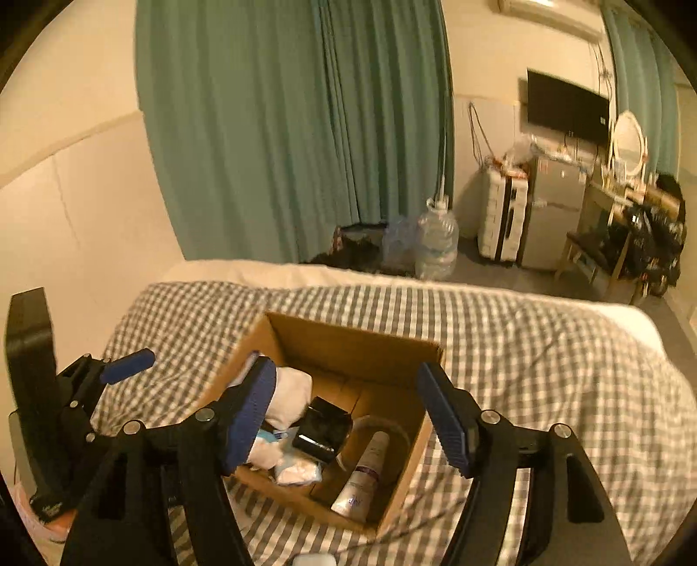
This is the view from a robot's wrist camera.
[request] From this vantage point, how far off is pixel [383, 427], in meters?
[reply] Maybe 0.293 meters.
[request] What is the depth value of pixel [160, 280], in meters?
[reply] About 0.726 meters.
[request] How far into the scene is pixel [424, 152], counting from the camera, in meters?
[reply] 1.763 meters.
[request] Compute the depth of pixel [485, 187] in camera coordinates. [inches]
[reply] Maybe 59.6 inches.
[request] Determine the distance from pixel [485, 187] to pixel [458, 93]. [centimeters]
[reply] I get 74.7 centimeters.
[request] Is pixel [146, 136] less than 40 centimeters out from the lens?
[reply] Nope
